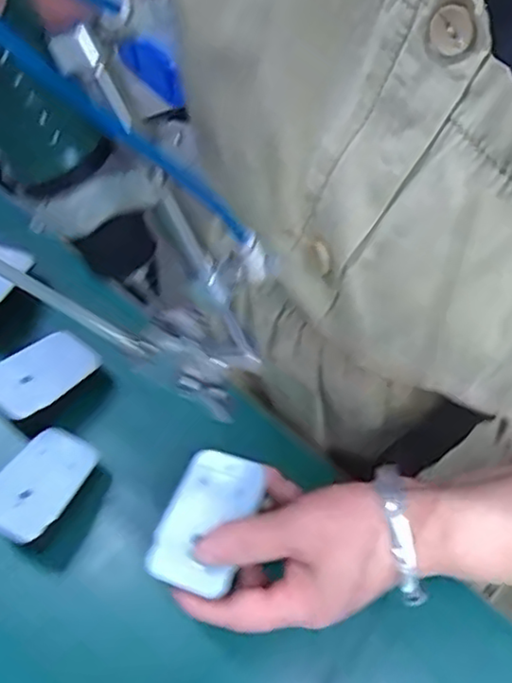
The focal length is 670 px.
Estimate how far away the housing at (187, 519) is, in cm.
34.0
